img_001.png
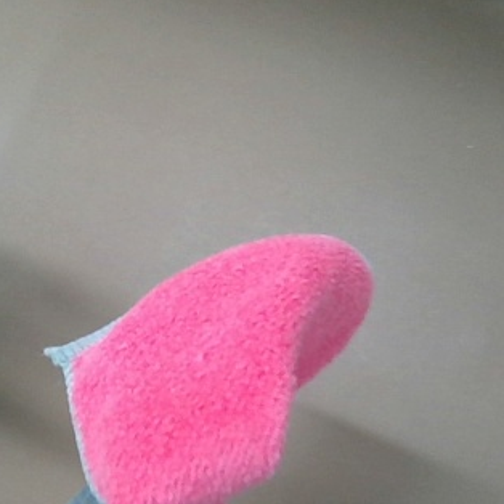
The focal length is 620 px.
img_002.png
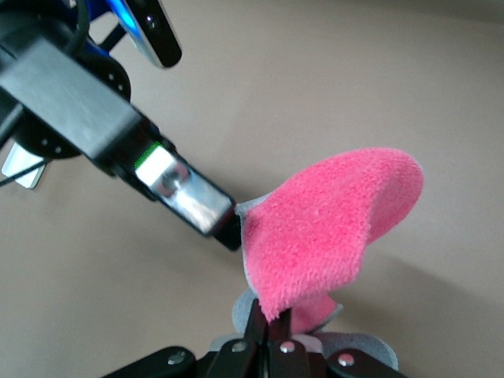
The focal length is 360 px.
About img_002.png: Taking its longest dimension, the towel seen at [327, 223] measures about 0.089 m.
